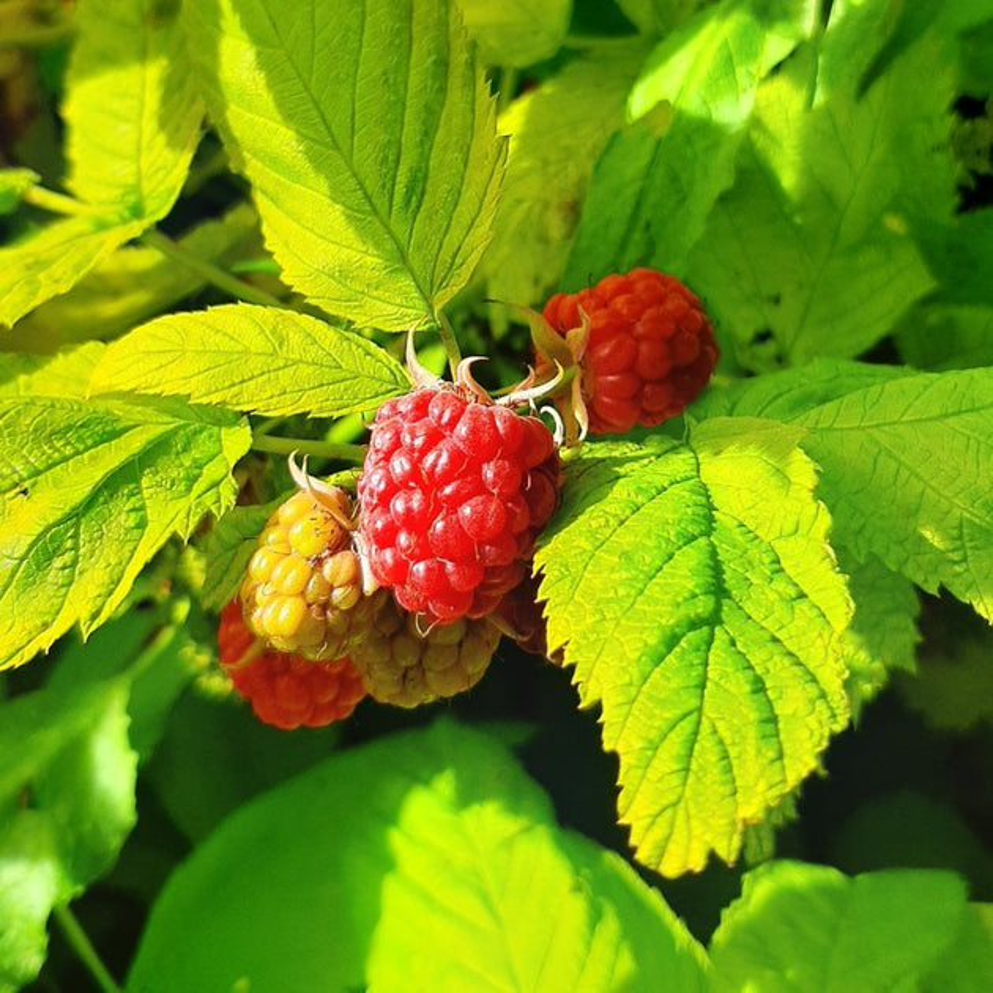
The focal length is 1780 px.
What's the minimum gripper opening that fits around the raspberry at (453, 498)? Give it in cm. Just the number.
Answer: 1.8
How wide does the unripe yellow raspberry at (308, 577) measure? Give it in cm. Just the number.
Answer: 1.3
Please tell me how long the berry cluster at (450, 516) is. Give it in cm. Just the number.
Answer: 5.8
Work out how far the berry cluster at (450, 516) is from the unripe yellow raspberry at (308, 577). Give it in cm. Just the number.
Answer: 1.8
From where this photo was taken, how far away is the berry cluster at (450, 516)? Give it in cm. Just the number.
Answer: 15.9
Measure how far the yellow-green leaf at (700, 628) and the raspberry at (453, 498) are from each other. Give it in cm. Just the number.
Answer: 2.6
